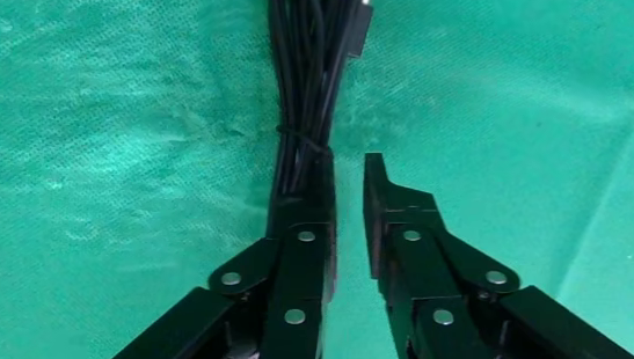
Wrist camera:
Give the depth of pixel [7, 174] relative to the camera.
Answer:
Depth: 15.7cm.
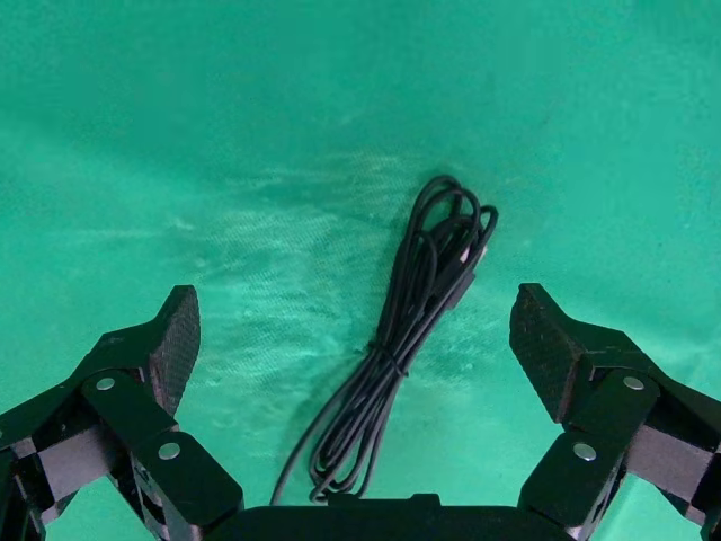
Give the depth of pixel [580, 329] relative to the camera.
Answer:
Depth: 12.4cm.
